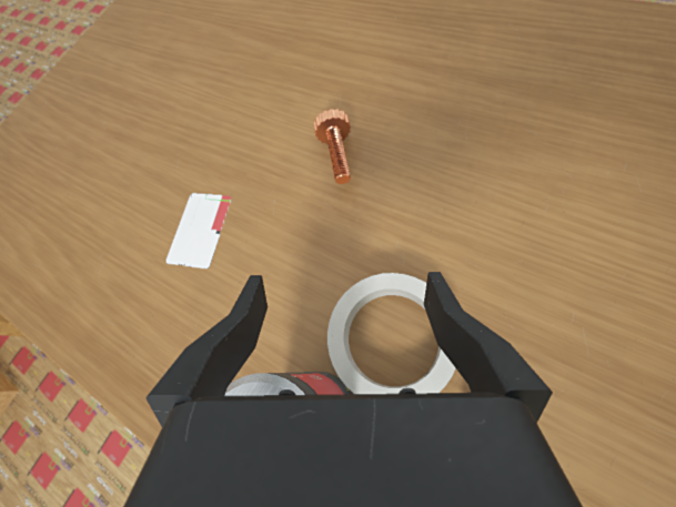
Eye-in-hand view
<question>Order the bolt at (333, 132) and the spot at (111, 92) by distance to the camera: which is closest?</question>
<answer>The bolt at (333, 132)</answer>
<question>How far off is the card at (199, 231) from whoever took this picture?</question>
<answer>35 cm</answer>
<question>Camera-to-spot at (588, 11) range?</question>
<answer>34 cm</answer>
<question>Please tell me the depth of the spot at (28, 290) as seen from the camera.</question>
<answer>37 cm</answer>
